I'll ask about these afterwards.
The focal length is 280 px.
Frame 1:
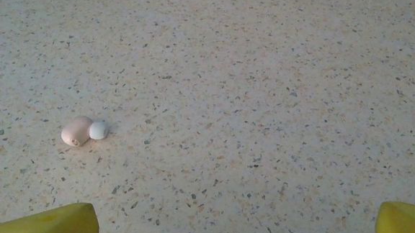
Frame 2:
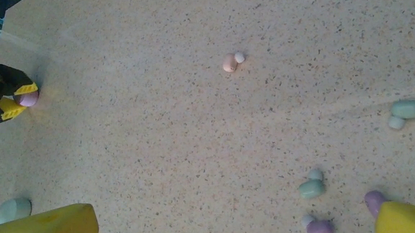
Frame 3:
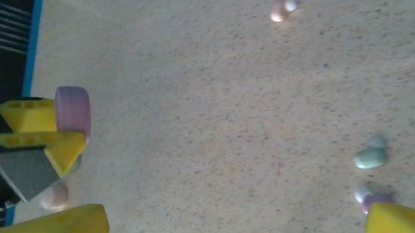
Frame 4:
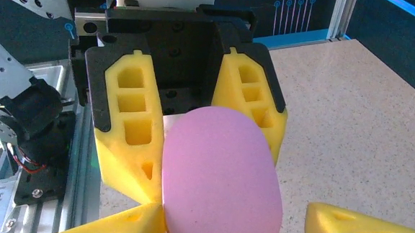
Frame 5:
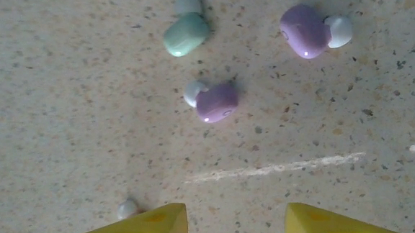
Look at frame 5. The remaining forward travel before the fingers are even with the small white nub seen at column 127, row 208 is 6.7 centimetres.
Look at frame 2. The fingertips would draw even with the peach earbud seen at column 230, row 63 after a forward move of 23.9 centimetres.
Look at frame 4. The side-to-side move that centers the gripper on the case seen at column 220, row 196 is 0.5 centimetres left.
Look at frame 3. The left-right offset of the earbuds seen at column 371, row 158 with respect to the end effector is 10.1 centimetres right.
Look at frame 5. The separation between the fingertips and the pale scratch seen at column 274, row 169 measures 5.5 centimetres.
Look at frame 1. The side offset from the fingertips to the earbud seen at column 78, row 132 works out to 10.1 centimetres left.
